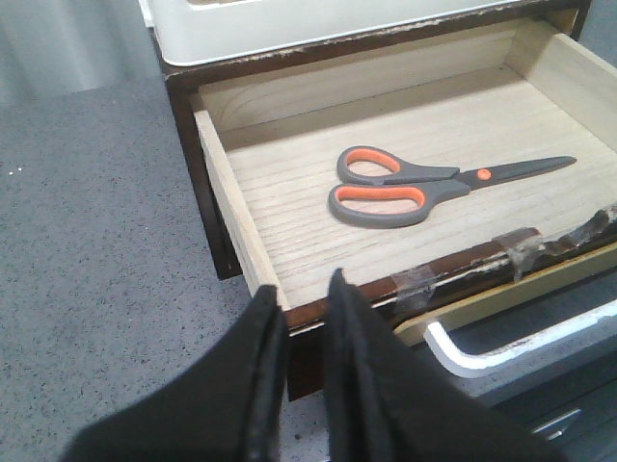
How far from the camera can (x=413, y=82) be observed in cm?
43.0

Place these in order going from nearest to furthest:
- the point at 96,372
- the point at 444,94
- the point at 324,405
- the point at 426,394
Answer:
1. the point at 426,394
2. the point at 324,405
3. the point at 96,372
4. the point at 444,94

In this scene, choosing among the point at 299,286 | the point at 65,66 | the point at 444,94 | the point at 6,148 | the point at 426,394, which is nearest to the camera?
the point at 426,394

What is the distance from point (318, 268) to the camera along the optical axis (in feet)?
1.001

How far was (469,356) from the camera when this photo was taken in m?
0.226

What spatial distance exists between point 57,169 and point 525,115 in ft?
1.716

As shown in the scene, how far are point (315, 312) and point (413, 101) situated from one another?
273 mm

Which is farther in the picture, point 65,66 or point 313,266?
point 65,66

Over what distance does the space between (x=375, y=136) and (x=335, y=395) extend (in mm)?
314

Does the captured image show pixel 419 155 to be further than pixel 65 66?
No

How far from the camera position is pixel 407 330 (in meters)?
0.232

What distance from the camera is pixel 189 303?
426 millimetres

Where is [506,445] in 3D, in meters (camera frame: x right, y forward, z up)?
(0.024, 0.057, -0.028)

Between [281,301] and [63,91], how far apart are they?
64.8 cm

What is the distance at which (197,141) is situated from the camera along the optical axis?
0.339 m

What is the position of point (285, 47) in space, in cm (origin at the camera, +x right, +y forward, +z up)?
(-1.6, 31.8, 10.9)

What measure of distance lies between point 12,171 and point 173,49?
400 mm

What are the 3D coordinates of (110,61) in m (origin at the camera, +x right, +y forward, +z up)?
(-0.301, 0.722, 0.225)

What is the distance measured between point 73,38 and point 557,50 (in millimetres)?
622

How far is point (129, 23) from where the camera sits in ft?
2.288

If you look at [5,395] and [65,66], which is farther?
[65,66]

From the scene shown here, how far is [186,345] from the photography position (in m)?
0.396

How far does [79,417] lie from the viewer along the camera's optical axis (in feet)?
1.168
